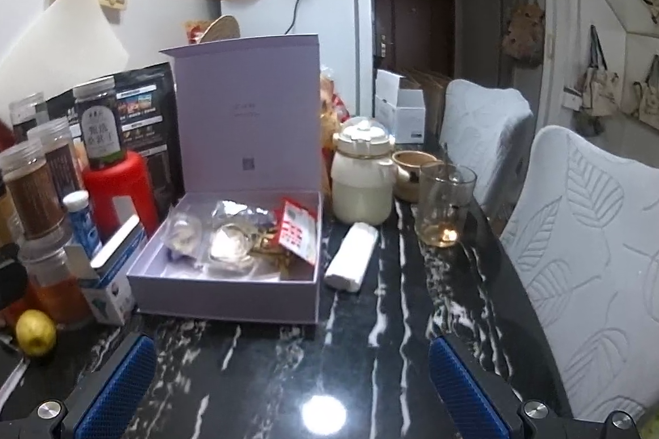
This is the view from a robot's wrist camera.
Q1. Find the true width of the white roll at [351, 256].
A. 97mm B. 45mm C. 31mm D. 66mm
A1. B

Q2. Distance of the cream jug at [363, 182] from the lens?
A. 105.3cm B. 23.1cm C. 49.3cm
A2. C

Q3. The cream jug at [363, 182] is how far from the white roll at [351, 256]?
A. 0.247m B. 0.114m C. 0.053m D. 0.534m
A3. B

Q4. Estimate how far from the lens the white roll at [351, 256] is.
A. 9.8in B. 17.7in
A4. B

